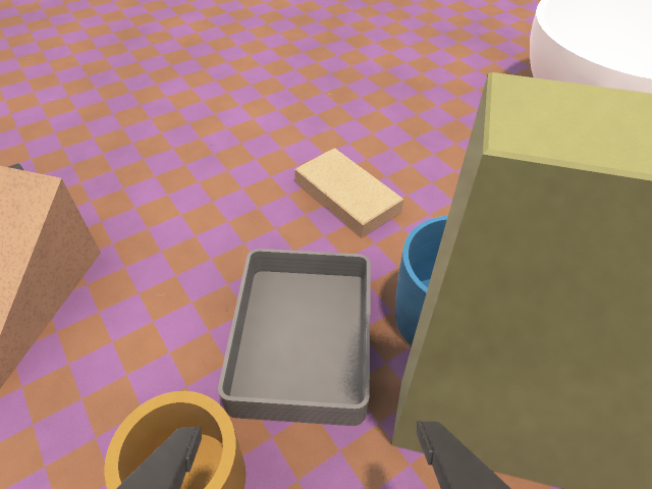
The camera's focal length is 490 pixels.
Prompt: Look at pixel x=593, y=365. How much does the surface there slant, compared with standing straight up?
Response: 0°.

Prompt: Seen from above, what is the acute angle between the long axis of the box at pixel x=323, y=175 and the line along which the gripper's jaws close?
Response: 52°.

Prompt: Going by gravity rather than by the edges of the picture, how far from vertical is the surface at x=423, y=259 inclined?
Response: 2°.

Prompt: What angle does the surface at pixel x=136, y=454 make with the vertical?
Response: 1°.

